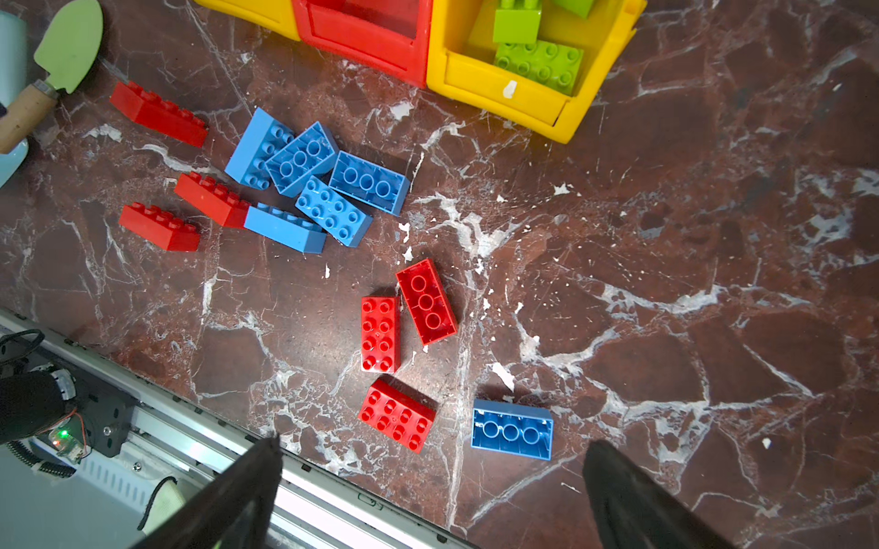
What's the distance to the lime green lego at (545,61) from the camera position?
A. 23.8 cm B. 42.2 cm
A

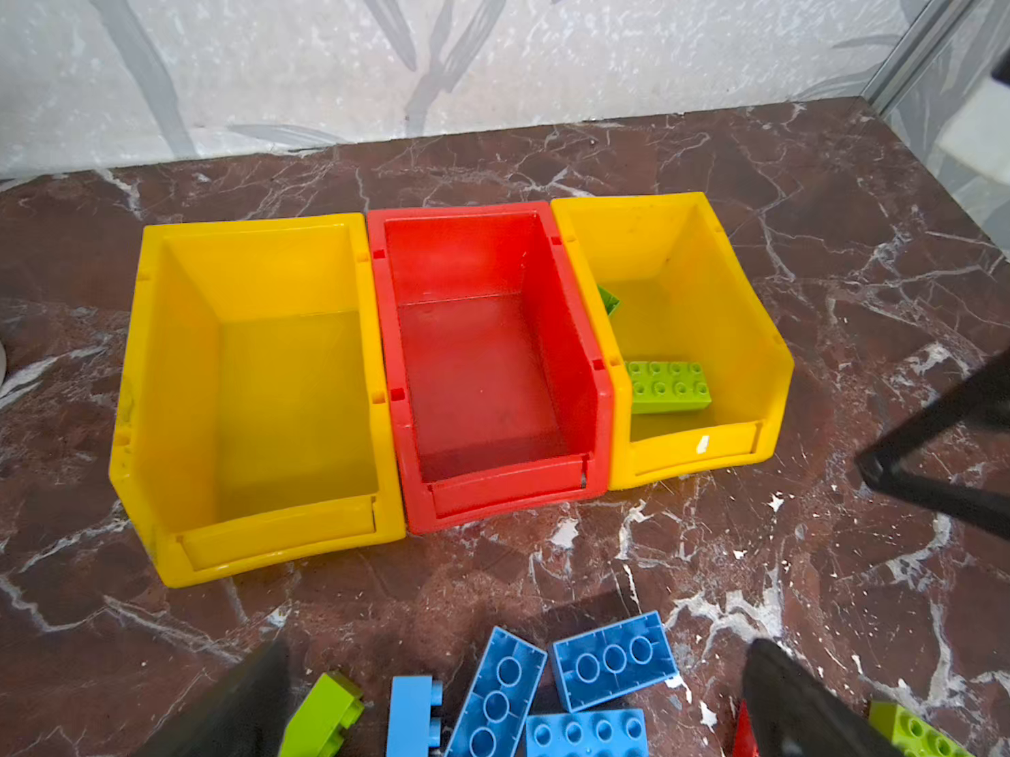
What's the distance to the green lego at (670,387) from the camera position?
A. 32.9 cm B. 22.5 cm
A

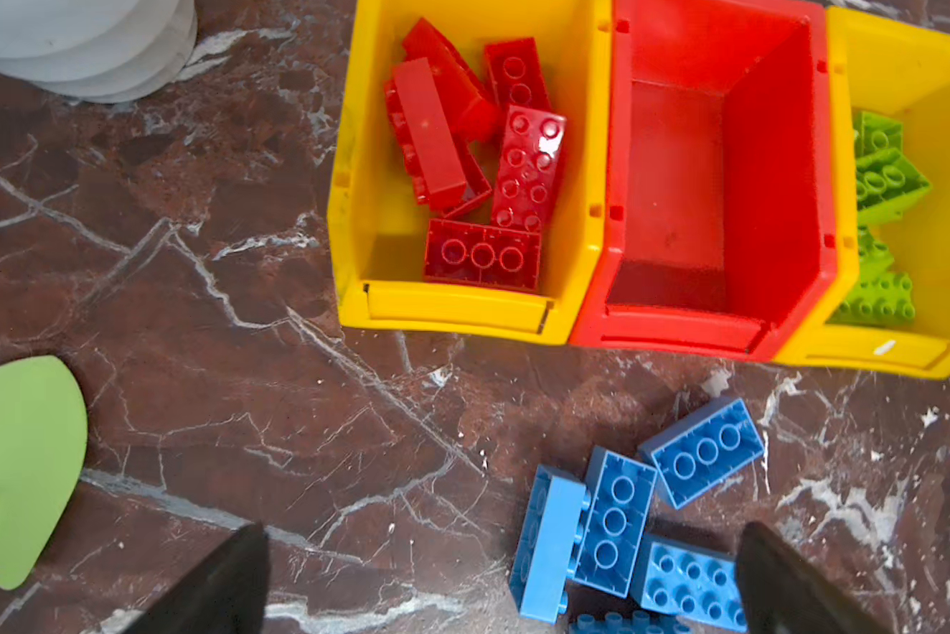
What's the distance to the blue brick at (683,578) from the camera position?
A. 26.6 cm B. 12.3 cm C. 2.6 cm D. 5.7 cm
A

